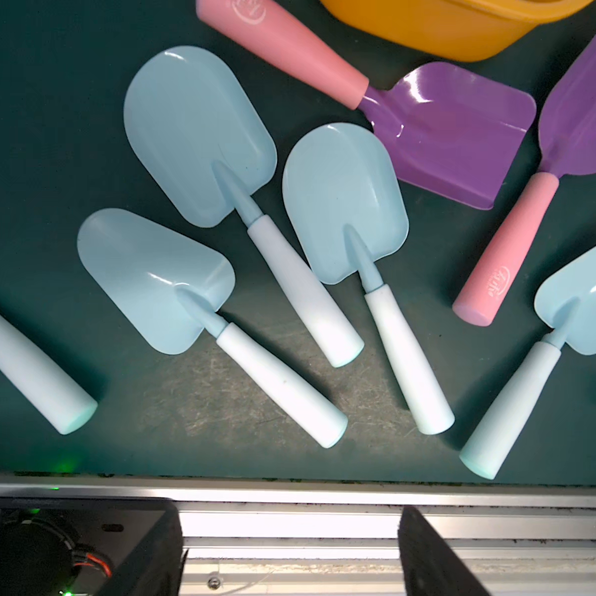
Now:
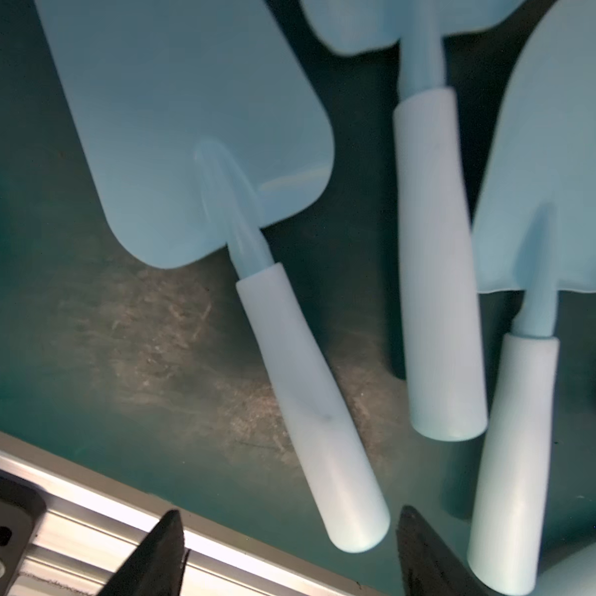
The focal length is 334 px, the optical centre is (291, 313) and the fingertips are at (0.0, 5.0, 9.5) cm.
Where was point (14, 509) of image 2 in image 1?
[159, 513]
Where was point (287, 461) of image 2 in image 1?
[290, 421]
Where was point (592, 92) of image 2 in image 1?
[326, 179]
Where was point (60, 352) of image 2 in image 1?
[152, 418]
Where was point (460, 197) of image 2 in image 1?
[293, 252]
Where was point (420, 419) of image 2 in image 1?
[331, 359]
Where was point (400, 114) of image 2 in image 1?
[251, 235]
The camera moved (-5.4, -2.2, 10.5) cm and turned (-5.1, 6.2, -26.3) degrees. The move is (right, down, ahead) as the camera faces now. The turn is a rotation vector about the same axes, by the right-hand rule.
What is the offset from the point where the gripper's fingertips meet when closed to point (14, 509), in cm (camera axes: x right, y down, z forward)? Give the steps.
In image 1: (159, 513)
Lens distortion: small, but non-square pixels can throw off triangulation
Depth ≈ 14.1 cm
Right of the camera ≈ -11.8 cm
Down from the camera ≈ 7.8 cm
From the fingertips = (right, down, depth) − fingertips = (-11.8, 7.8, 14.1) − (0.0, 5.0, 9.5) = (-11.8, 2.8, 4.6) cm
Would the fingertips close on that exact spot? no
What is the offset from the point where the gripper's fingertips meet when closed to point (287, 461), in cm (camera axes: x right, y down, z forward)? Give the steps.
In image 1: (290, 421)
Lens distortion: small
Corrected for the turn = (290, 421) rotated by (5.1, -6.2, 26.3) degrees = (215, 372)
Disparity in y = 372 − 461 = -89 px
Pixels from centre = 372 − 313 = 59 px
Depth = (focal length × move down − pixels from centre × move ahead) ÷ disparity = (334 × (-2.2) − 59 × 10.5) ÷ (-89) = (-734.8 − 619.5) ÷ (-89) = -1354.3 ÷ (-89) = 15.2 cm
Right of the camera ≈ -0.2 cm
Down from the camera ≈ 6.3 cm
From the fingertips = (right, down, depth) − fingertips = (-0.2, 6.3, 15.2) − (0.0, 5.0, 9.5) = (-0.2, 1.3, 5.7) cm
Would the fingertips close on that exact spot? no
